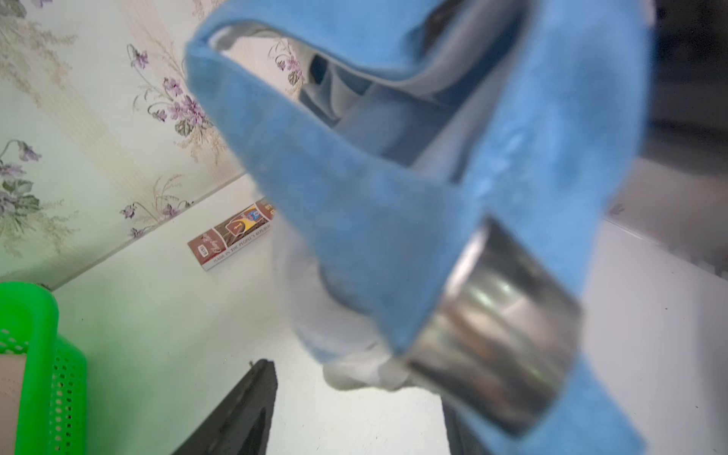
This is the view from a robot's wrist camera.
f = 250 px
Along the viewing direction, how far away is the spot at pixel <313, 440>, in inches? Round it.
approximately 10 inches
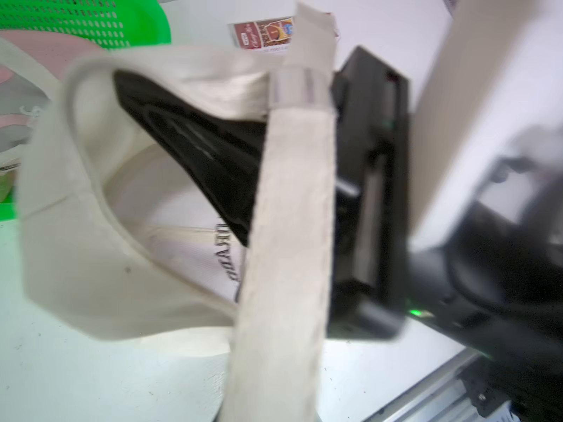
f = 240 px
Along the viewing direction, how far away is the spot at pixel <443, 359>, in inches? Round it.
approximately 17 inches
